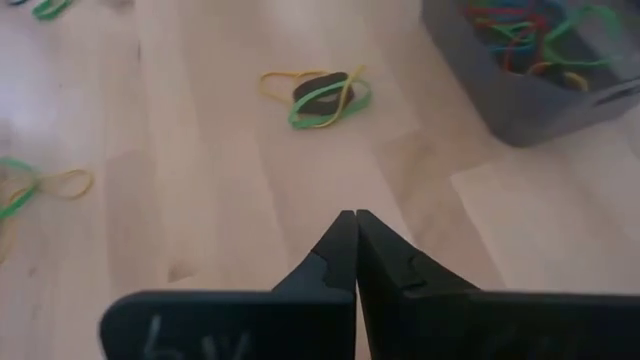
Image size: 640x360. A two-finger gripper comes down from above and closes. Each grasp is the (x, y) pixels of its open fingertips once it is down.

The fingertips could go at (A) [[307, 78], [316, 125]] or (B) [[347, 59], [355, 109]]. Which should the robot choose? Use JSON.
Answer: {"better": "A", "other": "slips"}

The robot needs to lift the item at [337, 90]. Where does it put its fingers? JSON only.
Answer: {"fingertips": [[274, 100], [370, 102]]}

